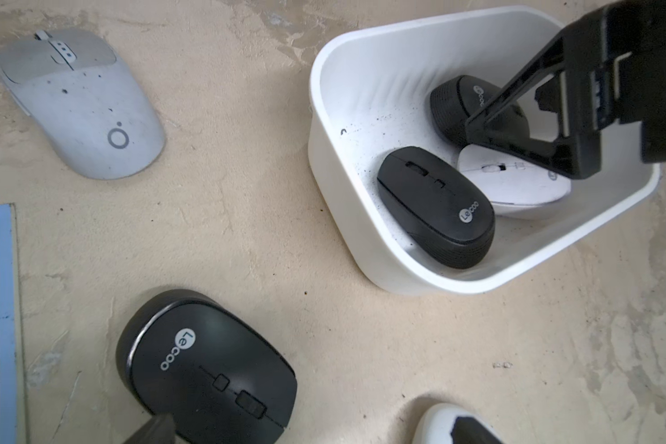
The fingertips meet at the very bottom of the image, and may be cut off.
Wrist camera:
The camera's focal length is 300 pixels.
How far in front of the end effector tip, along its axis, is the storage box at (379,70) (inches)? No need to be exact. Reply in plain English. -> The forward distance from the fingertips along the gripper's axis to the storage box at (379,70) is 7 in.
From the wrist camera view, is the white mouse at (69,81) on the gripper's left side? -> Yes
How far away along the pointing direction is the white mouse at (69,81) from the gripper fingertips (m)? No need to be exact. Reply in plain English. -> The axial distance from the jaws to the white mouse at (69,81) is 0.12 m.
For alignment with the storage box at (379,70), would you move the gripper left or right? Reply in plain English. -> The storage box at (379,70) lies to the gripper's right.
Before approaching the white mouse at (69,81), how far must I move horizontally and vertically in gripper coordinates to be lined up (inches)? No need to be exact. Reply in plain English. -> The in-plane displacement from the gripper axis to the white mouse at (69,81) amounts to 5 in left and 4 in up.
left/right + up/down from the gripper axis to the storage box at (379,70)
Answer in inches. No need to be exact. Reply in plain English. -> The in-plane displacement from the gripper axis to the storage box at (379,70) amounts to 2 in right and 4 in up.
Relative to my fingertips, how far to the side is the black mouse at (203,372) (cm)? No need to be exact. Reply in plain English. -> The lateral move that lines the hand up with the black mouse at (203,372) is 5 cm left.
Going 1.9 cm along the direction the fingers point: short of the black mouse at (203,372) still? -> Yes
